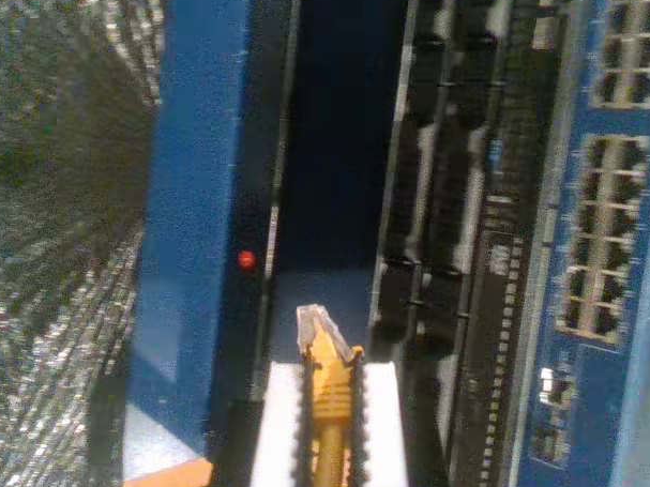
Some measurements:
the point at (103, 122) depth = 32.2 cm
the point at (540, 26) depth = 27.5 cm
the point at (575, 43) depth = 27.2 cm
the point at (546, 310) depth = 29.1 cm
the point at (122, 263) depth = 34.2 cm
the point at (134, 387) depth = 36.0 cm
